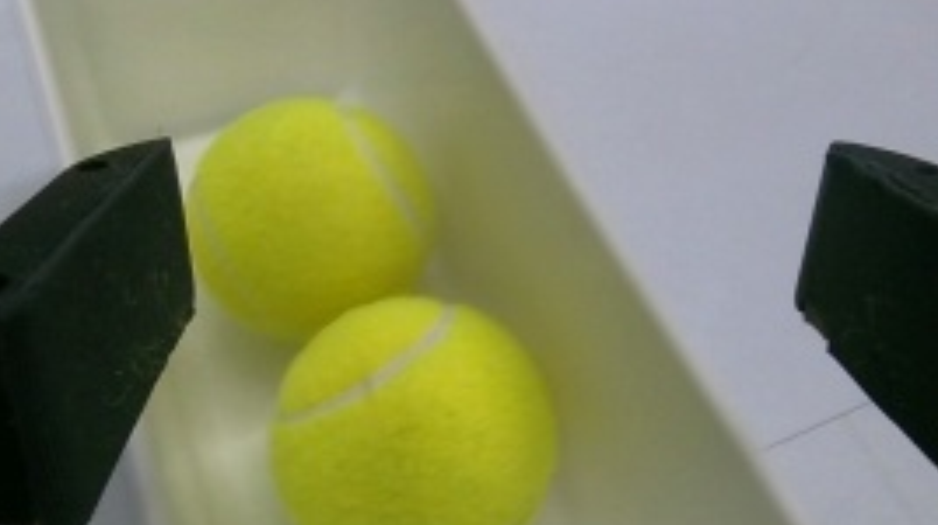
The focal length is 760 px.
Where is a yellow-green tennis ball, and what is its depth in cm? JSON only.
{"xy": [414, 421], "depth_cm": 15.8}
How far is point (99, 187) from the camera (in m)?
0.083
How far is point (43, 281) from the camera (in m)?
0.068
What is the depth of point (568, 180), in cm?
15.3
